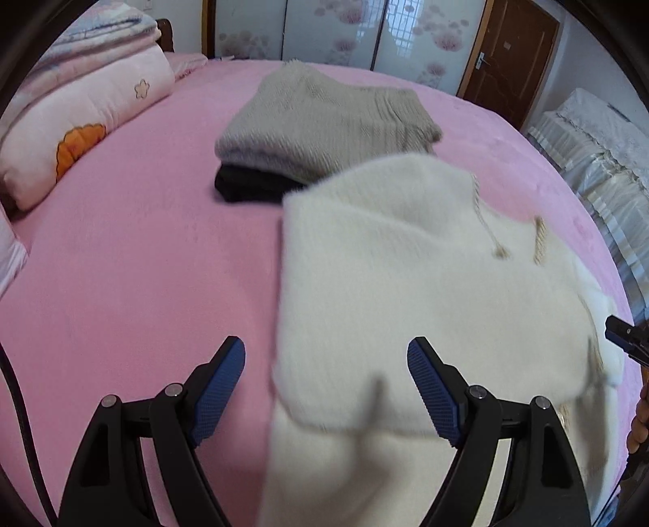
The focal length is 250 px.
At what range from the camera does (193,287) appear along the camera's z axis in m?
0.181

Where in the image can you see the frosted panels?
(325, 36)

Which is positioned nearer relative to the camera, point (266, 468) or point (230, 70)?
point (266, 468)

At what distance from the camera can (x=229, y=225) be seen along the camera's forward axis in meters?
0.221

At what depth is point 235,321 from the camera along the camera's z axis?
0.171 metres

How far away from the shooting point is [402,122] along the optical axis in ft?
0.773

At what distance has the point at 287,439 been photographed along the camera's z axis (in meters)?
0.122

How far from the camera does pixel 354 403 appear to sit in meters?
0.132

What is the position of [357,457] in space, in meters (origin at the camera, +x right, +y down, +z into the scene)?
(0.020, 0.107, 0.117)

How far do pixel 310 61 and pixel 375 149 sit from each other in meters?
1.894

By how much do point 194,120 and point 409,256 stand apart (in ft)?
1.502

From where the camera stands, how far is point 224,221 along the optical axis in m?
0.223

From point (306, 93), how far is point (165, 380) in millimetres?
325

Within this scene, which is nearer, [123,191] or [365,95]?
[123,191]

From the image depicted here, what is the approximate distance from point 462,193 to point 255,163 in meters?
0.216

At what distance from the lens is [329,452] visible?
118 millimetres

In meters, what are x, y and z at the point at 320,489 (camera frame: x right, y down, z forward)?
(-0.002, 0.123, 0.104)

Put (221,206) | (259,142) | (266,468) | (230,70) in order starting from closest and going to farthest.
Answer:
(266,468) → (259,142) → (221,206) → (230,70)
